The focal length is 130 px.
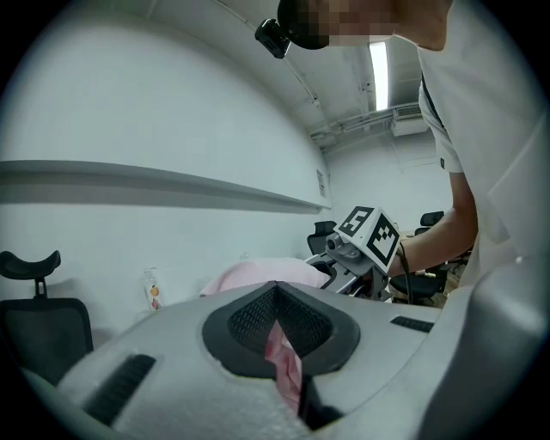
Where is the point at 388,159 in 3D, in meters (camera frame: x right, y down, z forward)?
(2.470, -1.301, 2.105)

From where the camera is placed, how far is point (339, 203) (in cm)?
285.4

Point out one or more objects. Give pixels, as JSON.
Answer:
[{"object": "pink garment", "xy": [284, 365]}]

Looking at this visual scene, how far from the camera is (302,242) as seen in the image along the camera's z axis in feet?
6.171

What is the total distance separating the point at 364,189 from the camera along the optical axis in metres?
2.485

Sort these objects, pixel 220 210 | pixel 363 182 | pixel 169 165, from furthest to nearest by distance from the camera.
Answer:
1. pixel 363 182
2. pixel 220 210
3. pixel 169 165

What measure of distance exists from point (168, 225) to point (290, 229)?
1.321 meters

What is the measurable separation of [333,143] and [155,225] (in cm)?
347.5

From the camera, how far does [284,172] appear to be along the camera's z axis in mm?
1416

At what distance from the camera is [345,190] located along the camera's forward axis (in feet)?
9.046

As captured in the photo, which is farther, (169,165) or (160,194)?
(160,194)

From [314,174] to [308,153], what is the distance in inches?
15.28

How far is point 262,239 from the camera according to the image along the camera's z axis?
1.232 m

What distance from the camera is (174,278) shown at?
2.011 ft

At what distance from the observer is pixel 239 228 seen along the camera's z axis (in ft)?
3.408

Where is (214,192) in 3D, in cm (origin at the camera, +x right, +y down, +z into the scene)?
(-43.4, -19.9, 89.8)

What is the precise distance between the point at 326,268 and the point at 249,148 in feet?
3.621

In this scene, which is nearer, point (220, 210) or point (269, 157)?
point (220, 210)
